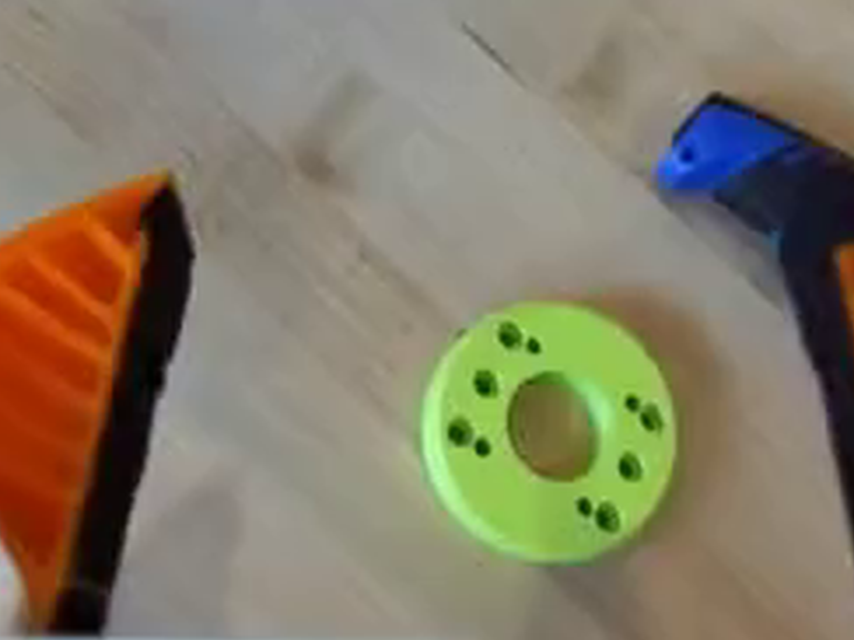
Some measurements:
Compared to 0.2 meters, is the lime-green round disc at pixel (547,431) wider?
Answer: nope
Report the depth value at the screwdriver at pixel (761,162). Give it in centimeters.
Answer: around 47.5 centimeters
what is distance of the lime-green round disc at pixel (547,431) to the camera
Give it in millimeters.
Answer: around 447 millimeters
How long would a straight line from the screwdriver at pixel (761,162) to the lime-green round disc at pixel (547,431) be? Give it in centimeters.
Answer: around 12.7 centimeters
